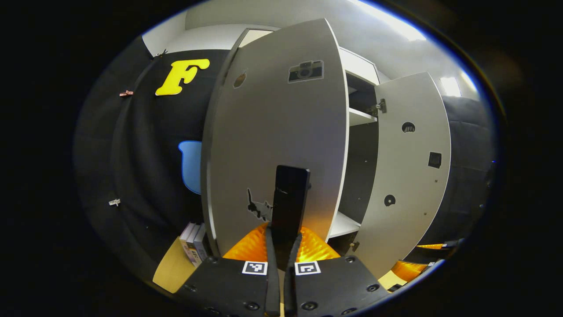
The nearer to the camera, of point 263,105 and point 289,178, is point 289,178.
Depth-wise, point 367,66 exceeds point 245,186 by 16 centimetres.
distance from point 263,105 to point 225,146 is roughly 9 centimetres
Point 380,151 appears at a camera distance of 38 centimetres.
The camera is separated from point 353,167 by 51 centimetres.
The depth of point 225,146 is 20 centimetres.
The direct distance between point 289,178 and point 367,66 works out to 57 centimetres.
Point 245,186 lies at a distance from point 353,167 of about 48 centimetres.
